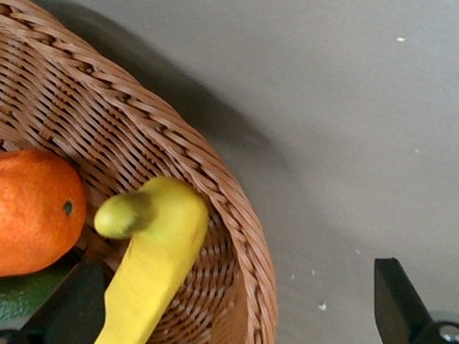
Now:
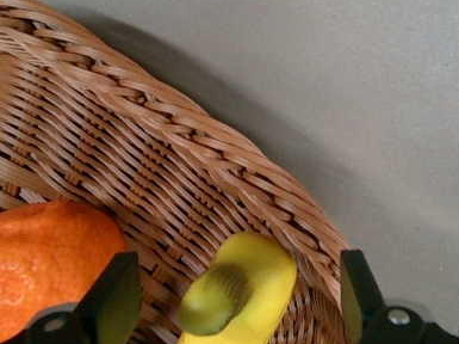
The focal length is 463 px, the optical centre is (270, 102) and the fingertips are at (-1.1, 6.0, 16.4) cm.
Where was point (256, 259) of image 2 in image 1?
[164, 192]
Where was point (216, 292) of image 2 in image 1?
[122, 207]
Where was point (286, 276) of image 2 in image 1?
[192, 210]
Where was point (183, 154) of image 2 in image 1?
[132, 118]
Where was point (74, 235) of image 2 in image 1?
[38, 174]
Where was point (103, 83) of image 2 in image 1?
[61, 56]
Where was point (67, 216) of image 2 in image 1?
[34, 160]
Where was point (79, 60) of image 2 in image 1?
[43, 37]
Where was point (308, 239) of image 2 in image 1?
[209, 183]
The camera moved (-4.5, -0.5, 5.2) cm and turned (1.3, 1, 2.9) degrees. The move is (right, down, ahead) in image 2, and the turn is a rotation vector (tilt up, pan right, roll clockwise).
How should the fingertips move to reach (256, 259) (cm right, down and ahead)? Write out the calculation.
In image 1: (164, 192)
Lens distortion: small
With the camera's turn undone = (164, 192) rotated by (-1.3, -1, -2.9) degrees = (160, 209)
Disparity in x = 160 - 256 = -96 px
Pixels from centre = 160 - 270 = -110 px
Depth = (focal length · move right - pixels from centre · move ahead) / disparity = (463 · (-4.5) - (-110) · 5.2) / (-96) = (-2083.5 - (-572)) / (-96) = -1511.5 / (-96) = 15.7 cm
Right of the camera = (x - centre x) · depth / focal length = (256 - 270) · 15.7 / 463 = -0.5 cm
Down from the camera = (y - centre y) · depth / focal length = (259 - 102) · 15.7 / 463 = 5.3 cm
Offset = (right, down, depth) - fingertips = (-0.5, 5.3, 15.7) - (-1.1, 6.0, 16.4) = (0.6, -0.7, -0.7) cm
If I closed now, would that point be between the fingertips? yes
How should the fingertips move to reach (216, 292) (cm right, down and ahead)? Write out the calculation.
In image 1: (122, 207)
Lens distortion: small
With the camera's turn undone = (122, 207) rotated by (-1.3, -1, -2.9) degrees = (118, 226)
Disparity in x = 118 - 216 = -98 px
Pixels from centre = 118 - 270 = -152 px
Depth = (focal length · move right - pixels from centre · move ahead) / disparity = (463 · (-4.5) - (-152) · 5.2) / (-98) = (-2083.5 - (-790.4)) / (-98) = -1293.1 / (-98) = 13.2 cm
Right of the camera = (x - centre x) · depth / focal length = (216 - 270) · 13.2 / 463 = -1.5 cm
Down from the camera = (y - centre y) · depth / focal length = (292 - 102) · 13.2 / 463 = 5.4 cm
Offset = (right, down, depth) - fingertips = (-1.5, 5.4, 13.2) - (-1.1, 6.0, 16.4) = (-0.4, -0.6, -3.2) cm
If I closed now, would that point be between the fingertips? maybe
